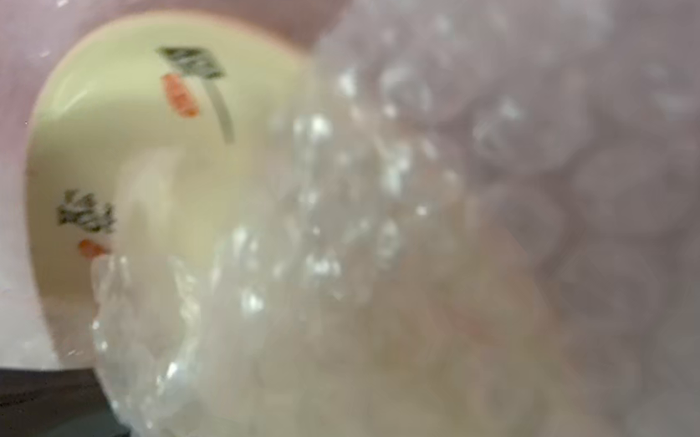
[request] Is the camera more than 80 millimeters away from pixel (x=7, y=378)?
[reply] Yes.
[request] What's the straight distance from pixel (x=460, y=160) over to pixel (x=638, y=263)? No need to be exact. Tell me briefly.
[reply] About 28 millimeters, straight-line.
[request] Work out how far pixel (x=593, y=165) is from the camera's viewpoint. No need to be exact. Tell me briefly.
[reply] It's roughly 98 millimeters from the lens.
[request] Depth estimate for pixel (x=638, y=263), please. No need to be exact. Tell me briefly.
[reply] Pixel (x=638, y=263) sits about 101 millimeters away.
